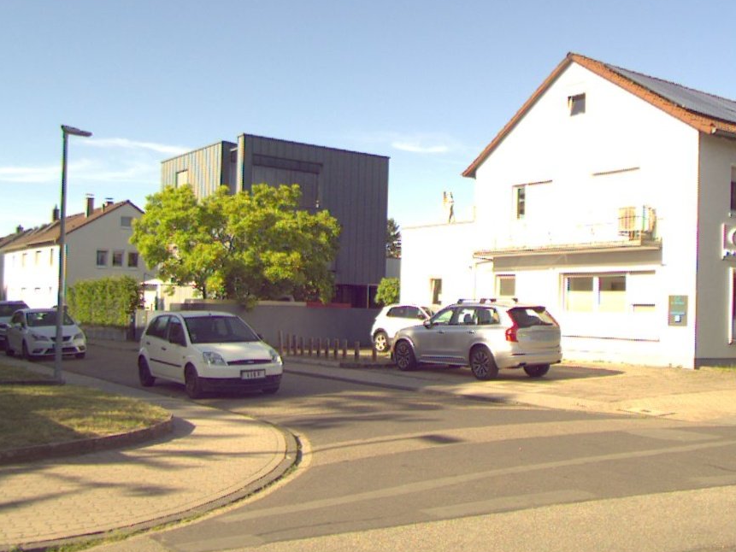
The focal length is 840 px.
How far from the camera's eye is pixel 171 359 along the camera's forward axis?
1513 cm

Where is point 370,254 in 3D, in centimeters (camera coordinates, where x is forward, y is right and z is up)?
(4451, 10, 109)

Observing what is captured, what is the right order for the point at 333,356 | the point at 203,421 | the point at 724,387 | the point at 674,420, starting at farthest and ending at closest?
the point at 333,356 → the point at 724,387 → the point at 674,420 → the point at 203,421

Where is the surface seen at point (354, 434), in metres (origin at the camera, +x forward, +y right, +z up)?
(10.23, -0.18, -1.86)

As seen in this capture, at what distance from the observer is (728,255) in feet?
76.7

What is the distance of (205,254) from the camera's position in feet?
98.3

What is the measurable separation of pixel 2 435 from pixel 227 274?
939 inches

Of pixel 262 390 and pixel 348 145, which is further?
pixel 348 145

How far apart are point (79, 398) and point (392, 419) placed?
411 cm

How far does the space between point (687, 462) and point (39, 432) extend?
6.55 metres

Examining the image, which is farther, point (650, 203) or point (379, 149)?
point (379, 149)

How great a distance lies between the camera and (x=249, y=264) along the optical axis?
32.4m

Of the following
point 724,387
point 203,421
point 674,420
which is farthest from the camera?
point 724,387

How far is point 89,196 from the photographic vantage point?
6875cm

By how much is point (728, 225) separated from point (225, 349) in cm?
1532

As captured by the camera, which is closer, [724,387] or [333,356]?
[724,387]

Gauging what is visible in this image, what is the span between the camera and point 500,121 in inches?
1099

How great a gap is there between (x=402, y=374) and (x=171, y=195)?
15.5 meters

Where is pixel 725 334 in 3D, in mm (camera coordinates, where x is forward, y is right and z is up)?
(23191, 9727, -1535)

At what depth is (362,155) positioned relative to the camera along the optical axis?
145ft

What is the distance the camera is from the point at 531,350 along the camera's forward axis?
19.2 m

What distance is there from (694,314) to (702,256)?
1523 mm

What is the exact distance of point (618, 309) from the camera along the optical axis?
24398 mm
